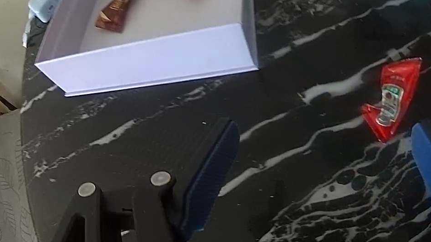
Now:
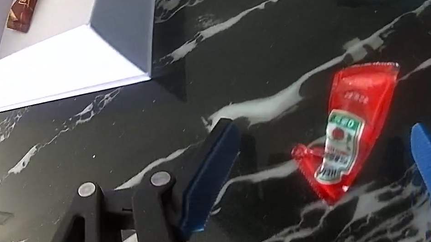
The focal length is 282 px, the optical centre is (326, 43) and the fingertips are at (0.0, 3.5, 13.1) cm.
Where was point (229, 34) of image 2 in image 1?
[313, 43]
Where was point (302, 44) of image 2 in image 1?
[361, 51]
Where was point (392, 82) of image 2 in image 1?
[417, 69]
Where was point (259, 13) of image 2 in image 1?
[332, 31]
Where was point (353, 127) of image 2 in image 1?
[397, 93]
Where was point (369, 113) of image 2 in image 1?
[405, 86]
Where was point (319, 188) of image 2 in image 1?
[377, 131]
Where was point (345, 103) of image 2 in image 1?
[391, 80]
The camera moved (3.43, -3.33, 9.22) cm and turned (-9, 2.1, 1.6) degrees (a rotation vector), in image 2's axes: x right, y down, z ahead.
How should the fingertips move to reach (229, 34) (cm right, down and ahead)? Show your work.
Match in image 1: (313, 43)
Lens distortion: small
Without the rotation = (313, 43) rotated by (9, -2.1, -1.6) degrees = (302, -1)
Disparity in x = 302 − 229 = 73 px
Pixels from centre = 302 − 326 = -24 px
Depth = (focal length × move right − pixels from centre × move ahead) ÷ disparity = (282 × 3.43 − (-24) × 9.22) ÷ 73 = (967.26 − (-221.28)) ÷ 73 = 1188.54 ÷ 73 = 16.3 cm
Right of the camera ≈ -5.8 cm
Down from the camera ≈ -0.6 cm
Offset = (right, down, depth) − fingertips = (-5.8, -0.6, 16.3) − (0.0, 3.5, 13.1) = (-5.8, -4.1, 3.2) cm
Between the fingers? no
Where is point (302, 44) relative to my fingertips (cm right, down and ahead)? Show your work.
Match in image 1: (361, 51)
Lens distortion: small
Without the rotation = (361, 51) rotated by (9, -2.1, -1.6) degrees = (350, 6)
Disparity in x = 350 − 302 = 48 px
Pixels from centre = 350 − 326 = 24 px
Depth = (focal length × move right − pixels from centre × move ahead) ÷ disparity = (282 × 3.43 − 24 × 9.22) ÷ 48 = (967.26 − 221.28) ÷ 48 = 745.98 ÷ 48 = 15.5 cm
Right of the camera = (x − centre x) × depth ÷ focal length = (302 − 326) × 15.5 ÷ 282 = -1.3 cm
Down from the camera = (y − centre y) × depth ÷ focal length = (44 − 43) × 15.5 ÷ 282 = 0.1 cm
Offset = (right, down, depth) − fingertips = (-1.3, 0.1, 15.5) − (0.0, 3.5, 13.1) = (-1.3, -3.4, 2.4) cm
Between the fingers? no
